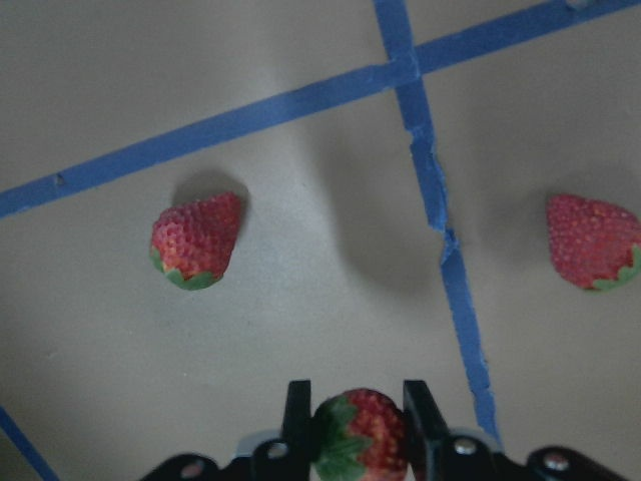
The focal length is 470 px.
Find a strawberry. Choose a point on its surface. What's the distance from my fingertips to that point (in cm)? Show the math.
Where the fingertips would meet: pixel (357, 409), depth ≈ 16.0 cm
Strawberry: pixel (595, 234), depth ≈ 15.5 cm
Ahead = object depth - fingertip depth = 15.5 - 16.0 = -0.5 cm
Right of the fingertips ≈ 7.9 cm
Down from the fingertips ≈ -6.0 cm
Straight-line distance = √(ahead² + right² + down²) = √((-0.5)² + 7.9² + (-6.0)²) = 9.9 cm
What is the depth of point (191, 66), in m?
0.161
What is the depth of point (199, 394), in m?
0.224
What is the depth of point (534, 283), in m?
0.189
